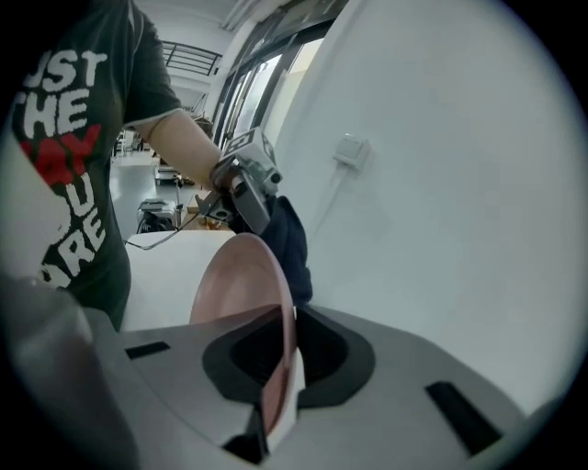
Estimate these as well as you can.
Say how far the spot at (376, 138) is from the spot at (337, 280). Give it in inches. Reply in plain English.

The direct distance between the spot at (376, 138) and the spot at (337, 280) works out to 18.4 inches.

Say how far the spot at (362, 163) is from the spot at (334, 157). Give it in inches. Reply in plain English.

The direct distance between the spot at (362, 163) and the spot at (334, 157) works out to 3.4 inches.

Say how far the spot at (361, 251) is from the spot at (313, 242). Give it in inches. Reply in plain English.

The direct distance between the spot at (361, 251) and the spot at (313, 242) works out to 7.1 inches.

